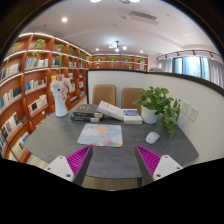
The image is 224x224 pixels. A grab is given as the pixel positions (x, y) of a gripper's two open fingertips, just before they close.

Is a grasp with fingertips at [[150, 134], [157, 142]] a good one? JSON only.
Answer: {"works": true}

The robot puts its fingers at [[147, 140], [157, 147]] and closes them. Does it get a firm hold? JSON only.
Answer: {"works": false, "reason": "finger_hits_object"}

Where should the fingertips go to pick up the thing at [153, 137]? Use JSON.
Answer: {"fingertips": [[145, 137], [155, 143]]}

